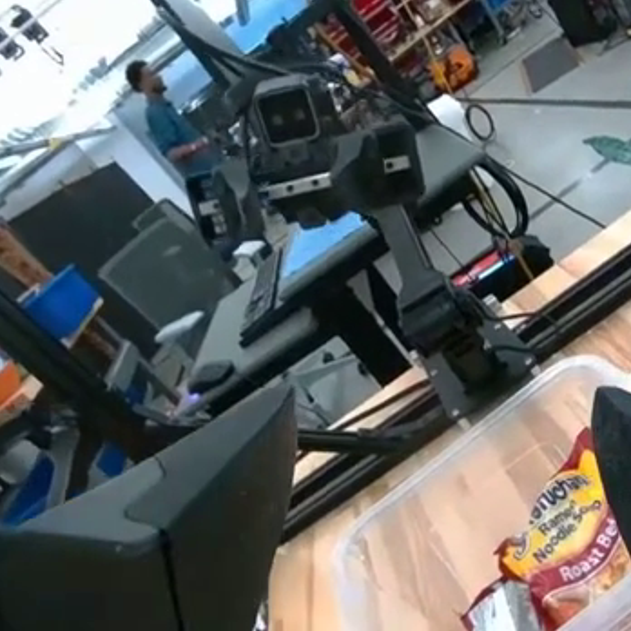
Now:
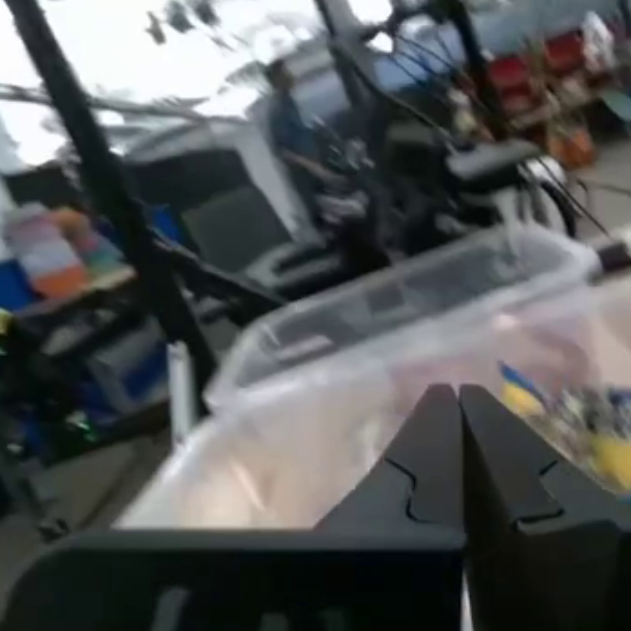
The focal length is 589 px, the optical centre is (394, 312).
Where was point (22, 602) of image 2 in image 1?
on the gripper
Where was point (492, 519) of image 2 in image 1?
on the gripper
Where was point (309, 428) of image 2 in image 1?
out of view
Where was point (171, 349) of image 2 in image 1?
hidden
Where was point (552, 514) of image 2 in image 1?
on the gripper
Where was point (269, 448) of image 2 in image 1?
out of view
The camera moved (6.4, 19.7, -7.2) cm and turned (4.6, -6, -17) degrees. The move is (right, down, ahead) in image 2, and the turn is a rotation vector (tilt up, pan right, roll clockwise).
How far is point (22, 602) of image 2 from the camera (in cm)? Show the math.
In image 1: it moves with the camera, so can't triangulate
Depth by eye: about 3.4 cm
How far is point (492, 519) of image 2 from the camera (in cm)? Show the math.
In image 1: it moves with the camera, so can't triangulate
Depth by eye: about 7.4 cm
